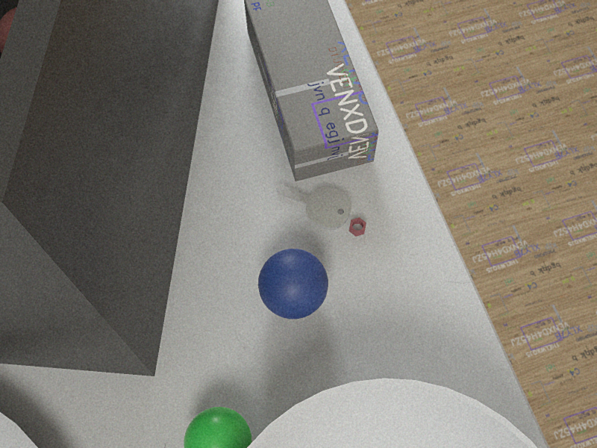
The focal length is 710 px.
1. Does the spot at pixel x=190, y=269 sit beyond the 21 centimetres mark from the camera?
Yes
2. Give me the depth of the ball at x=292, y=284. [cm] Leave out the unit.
38.1
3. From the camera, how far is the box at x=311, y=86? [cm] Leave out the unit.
43.6
